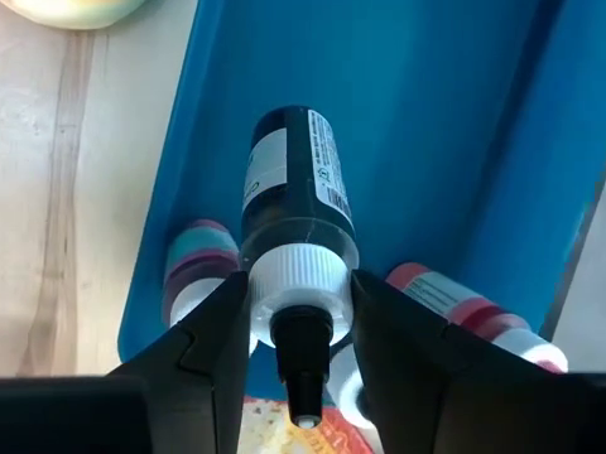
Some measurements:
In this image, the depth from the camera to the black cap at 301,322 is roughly 9.4cm.
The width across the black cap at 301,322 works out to 1.1cm.
